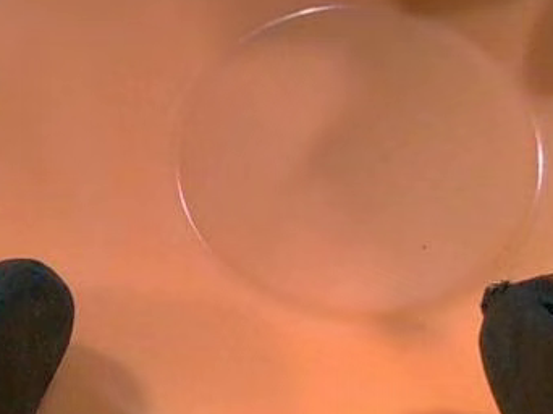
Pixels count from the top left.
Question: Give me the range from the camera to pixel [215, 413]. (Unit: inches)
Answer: That's 4.3 inches.

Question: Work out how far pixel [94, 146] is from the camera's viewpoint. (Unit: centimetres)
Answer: The camera is 15.9 centimetres from pixel [94, 146].

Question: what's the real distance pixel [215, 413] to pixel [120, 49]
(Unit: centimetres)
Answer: Looks like 10.3 centimetres.

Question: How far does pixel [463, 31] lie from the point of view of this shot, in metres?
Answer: Around 0.178 metres.

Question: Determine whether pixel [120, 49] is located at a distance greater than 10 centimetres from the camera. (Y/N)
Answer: Y.

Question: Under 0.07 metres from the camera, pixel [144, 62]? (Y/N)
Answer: N.

